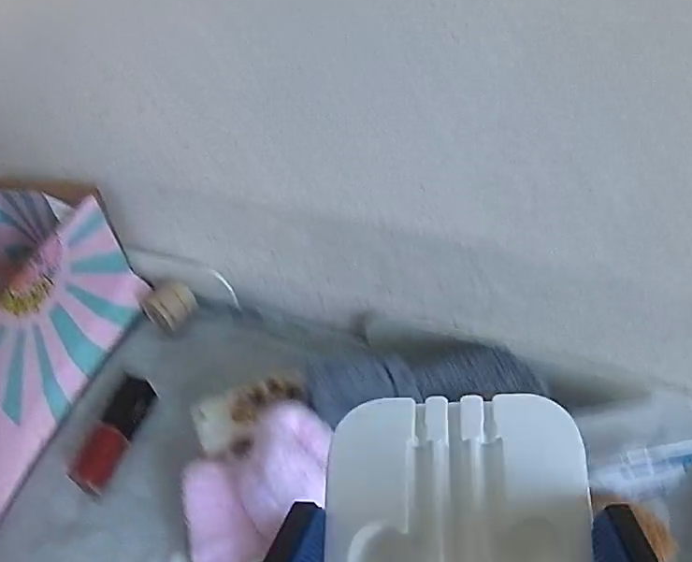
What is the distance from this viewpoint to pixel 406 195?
24.8cm

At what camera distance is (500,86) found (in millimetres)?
197

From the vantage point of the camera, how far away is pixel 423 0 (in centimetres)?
18.7

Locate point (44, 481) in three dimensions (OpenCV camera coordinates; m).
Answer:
(-0.208, 0.123, 0.330)

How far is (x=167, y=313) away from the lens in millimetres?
378

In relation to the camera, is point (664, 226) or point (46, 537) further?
point (46, 537)

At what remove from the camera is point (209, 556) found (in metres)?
0.251

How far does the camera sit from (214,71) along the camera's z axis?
24.5 cm

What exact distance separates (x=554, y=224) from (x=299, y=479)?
0.151m

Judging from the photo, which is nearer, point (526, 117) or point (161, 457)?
point (526, 117)

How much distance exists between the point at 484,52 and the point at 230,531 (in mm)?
232

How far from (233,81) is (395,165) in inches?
3.25

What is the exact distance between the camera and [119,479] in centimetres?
32.3

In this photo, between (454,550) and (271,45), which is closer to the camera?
(454,550)

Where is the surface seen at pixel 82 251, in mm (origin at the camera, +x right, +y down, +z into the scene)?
(-175, -24, 352)

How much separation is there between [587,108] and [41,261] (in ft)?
1.035

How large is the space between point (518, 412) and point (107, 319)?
0.334m

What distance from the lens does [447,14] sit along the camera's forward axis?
18.7 centimetres

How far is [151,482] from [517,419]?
0.880 feet

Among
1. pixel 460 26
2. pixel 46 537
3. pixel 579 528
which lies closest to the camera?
pixel 579 528

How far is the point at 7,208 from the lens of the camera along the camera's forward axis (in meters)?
0.417

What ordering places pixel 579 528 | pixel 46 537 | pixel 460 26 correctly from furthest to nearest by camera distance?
pixel 46 537 → pixel 460 26 → pixel 579 528

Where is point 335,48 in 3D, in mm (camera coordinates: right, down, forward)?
(-7, -92, 214)
